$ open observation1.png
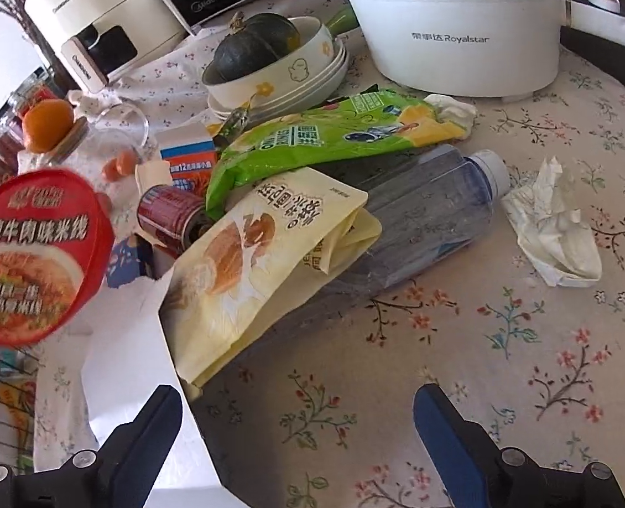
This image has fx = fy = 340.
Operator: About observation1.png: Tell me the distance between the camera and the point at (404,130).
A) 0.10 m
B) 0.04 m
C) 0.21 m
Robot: C
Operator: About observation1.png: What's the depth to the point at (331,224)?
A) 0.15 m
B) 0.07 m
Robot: A
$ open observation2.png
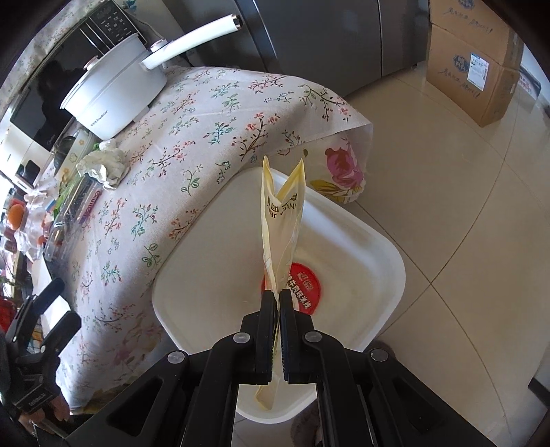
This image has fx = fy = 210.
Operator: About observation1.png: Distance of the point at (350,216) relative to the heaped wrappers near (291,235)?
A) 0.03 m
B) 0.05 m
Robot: A
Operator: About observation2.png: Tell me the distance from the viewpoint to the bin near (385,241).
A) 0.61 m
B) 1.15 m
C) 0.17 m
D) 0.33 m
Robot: C
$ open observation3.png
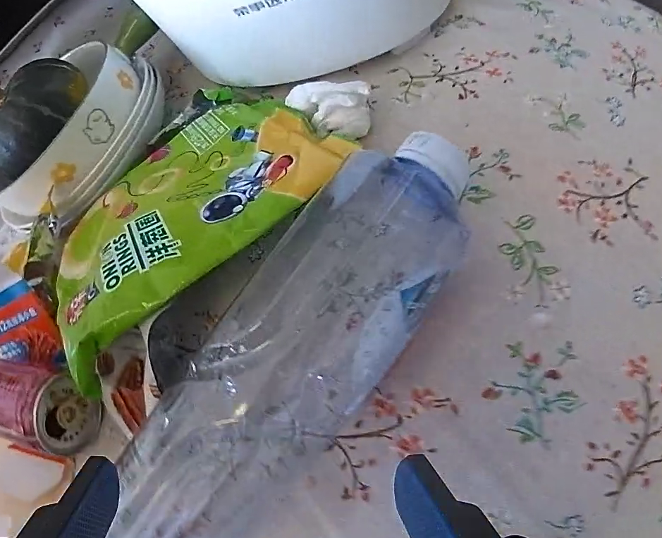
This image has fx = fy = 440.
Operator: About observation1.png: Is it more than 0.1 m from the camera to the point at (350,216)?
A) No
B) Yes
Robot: B
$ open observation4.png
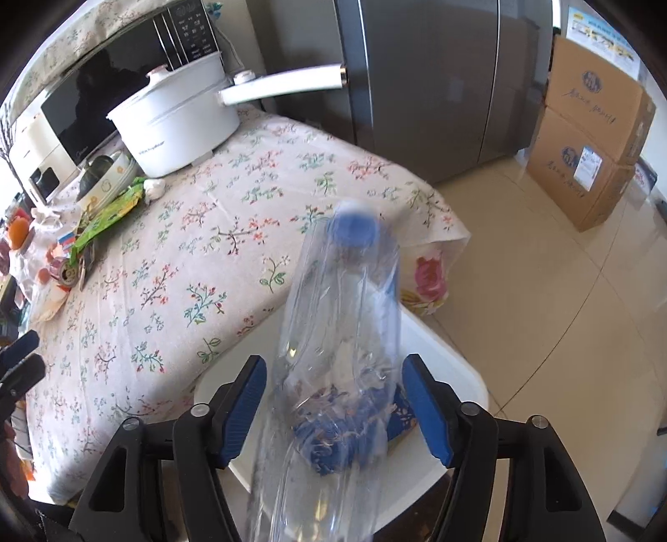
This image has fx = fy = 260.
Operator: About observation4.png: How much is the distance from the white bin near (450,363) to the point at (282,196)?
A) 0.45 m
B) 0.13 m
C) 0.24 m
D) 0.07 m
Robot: C
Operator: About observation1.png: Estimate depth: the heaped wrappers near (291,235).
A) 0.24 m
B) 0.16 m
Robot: B
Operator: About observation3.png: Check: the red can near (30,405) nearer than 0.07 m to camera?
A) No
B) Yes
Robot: A
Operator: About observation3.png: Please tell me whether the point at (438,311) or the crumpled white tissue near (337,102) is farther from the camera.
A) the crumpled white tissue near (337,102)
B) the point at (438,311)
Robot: A
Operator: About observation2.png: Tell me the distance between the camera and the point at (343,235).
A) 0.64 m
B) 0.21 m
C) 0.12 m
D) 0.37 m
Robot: B
